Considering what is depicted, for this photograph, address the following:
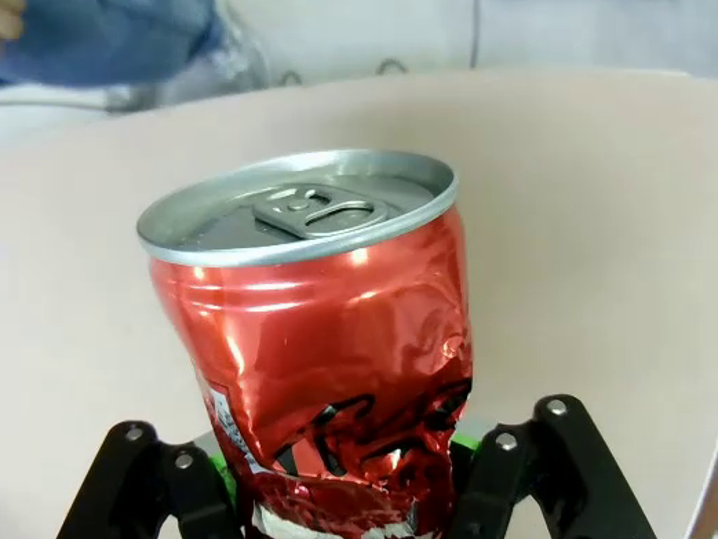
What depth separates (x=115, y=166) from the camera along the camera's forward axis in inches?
7.85

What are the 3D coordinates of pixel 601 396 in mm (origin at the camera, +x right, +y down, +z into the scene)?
(117, 60, 217)

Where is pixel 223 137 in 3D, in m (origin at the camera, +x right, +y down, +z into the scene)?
(-0.054, -0.054, 0.194)

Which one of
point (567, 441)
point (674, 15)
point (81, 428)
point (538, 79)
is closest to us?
point (567, 441)

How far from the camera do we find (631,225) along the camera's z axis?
0.196m

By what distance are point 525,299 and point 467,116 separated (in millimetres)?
80

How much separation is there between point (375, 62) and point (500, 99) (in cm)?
82.3

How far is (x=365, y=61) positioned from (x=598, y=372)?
85.6cm

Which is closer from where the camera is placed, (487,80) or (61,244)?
(487,80)

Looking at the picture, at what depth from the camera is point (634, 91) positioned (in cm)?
18.0

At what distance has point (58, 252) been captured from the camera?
21.2 centimetres

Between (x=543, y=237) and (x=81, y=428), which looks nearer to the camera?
(x=543, y=237)

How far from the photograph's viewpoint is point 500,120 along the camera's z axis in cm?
18.7

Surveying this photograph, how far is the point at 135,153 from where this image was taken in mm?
198

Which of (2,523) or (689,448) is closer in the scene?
(689,448)

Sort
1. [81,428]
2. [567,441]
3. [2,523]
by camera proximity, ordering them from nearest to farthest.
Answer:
[567,441], [81,428], [2,523]

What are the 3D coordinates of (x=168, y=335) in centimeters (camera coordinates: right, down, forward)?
(-8.7, 3.1, 22.0)

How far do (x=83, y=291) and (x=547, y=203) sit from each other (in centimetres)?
21.4

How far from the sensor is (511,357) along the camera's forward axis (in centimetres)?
21.4

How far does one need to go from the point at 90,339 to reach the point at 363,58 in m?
0.851

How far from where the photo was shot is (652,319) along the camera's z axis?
0.206m

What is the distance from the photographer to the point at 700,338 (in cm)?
20.8

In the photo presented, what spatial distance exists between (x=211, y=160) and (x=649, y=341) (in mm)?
213
